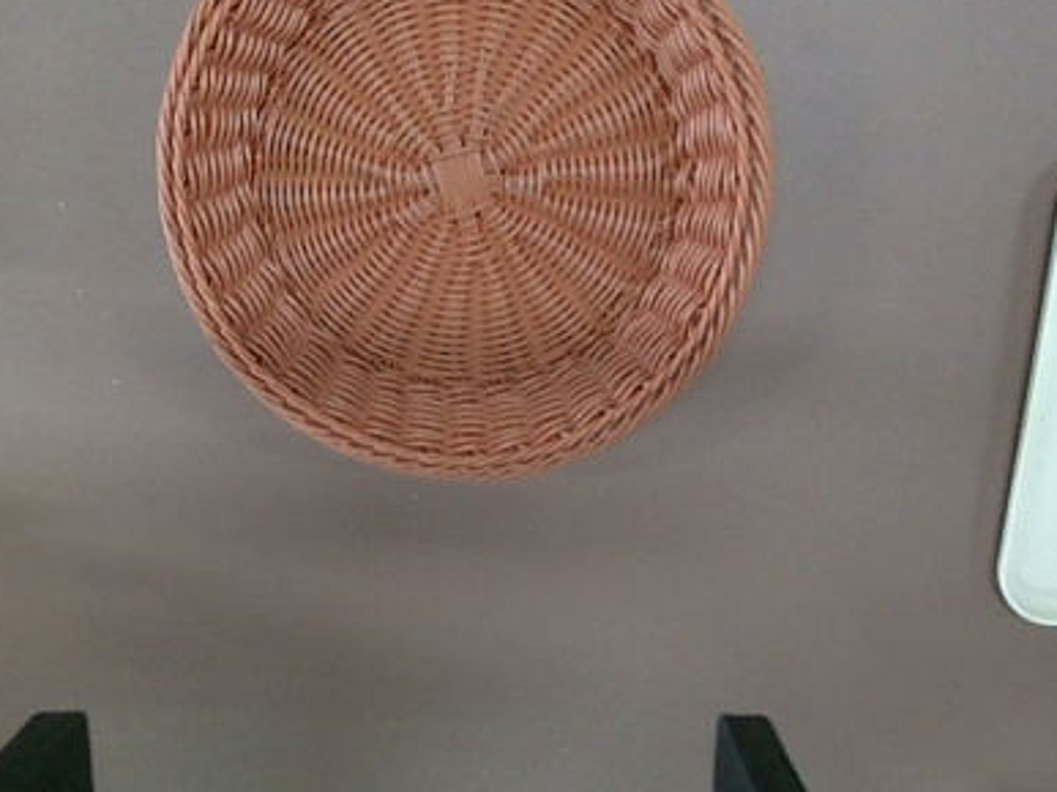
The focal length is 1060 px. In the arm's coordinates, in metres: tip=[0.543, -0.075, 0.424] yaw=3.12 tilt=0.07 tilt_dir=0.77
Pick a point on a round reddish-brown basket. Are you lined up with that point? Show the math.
Round reddish-brown basket: at (468, 157)
Going straight down, the gripper lands at: (503, 321)
Gap right in the image ~ -0.017 m
Gap up in the image ~ 0.086 m
Image right, in the arm's axes = (cos(yaw), sin(yaw)) = (cos(3.12), sin(3.12)) = (-1.000, 0.022)
Image up, in the arm's axes = (-sin(yaw), cos(yaw)) = (-0.022, -1.000)
Move = gap right * image right + gap up * image up = -0.017 * (-1.000, 0.022) + 0.086 * (-0.022, -1.000) = (0.015, -0.086) m
Target = tip + move = (0.543, -0.075) + (0.015, -0.086) = (0.558, -0.161) m
Length of the move = sqrt(0.015**2 + (-0.086)**2) = 0.087 m
Lined up (within 0.02 m)? 0.087 >= 0.02, so no
